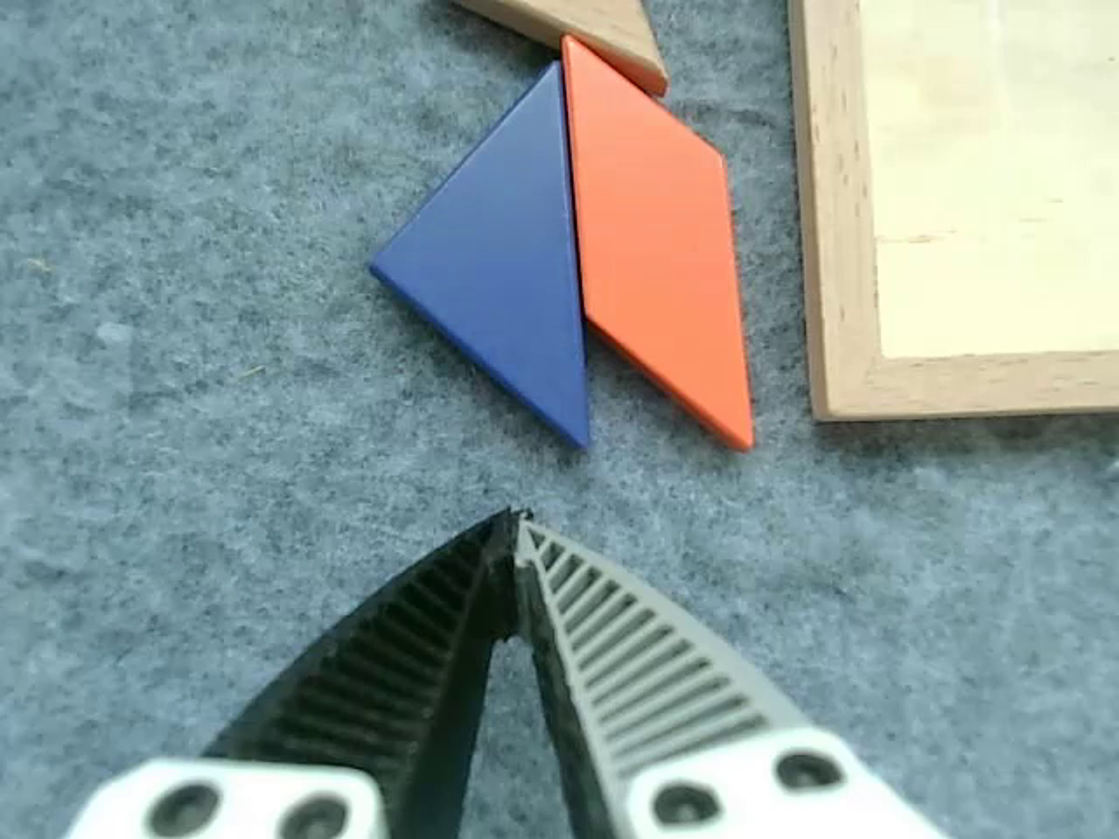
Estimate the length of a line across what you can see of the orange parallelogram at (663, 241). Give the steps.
Actual span: about 2.5 cm
Edge pixels: (579, 250), (733, 235)
Span in pixels = sqrt((733 - 579)^2 + (250 - 235)^2) = 155 px
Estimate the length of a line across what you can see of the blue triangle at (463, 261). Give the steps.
Actual span: about 3.3 cm
Edge pixels: (371, 269), (575, 253)
Span in pixels = sqrt((575 - 371)^2 + (269 - 253)^2) = 205 px
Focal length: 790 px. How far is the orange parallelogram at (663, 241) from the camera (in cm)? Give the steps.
Distance = focal length * actual span / span in pixels = 790 * 2.5 / 155 = 12.7 cm
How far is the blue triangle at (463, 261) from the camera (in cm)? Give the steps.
Distance = focal length * actual span / span in pixels = 790 * 3.3 / 205 = 12.7 cm
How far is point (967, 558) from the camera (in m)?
0.131
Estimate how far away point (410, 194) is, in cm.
13.8
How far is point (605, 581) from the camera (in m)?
0.105
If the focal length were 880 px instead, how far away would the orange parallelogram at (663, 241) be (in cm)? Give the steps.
Distance = focal length * actual span / span in pixels = 880 * 2.5 / 155 = 14.2 cm
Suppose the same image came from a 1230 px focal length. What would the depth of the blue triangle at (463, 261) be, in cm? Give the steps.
Distance = focal length * actual span / span in pixels = 1230 * 3.3 / 205 = 19.8 cm
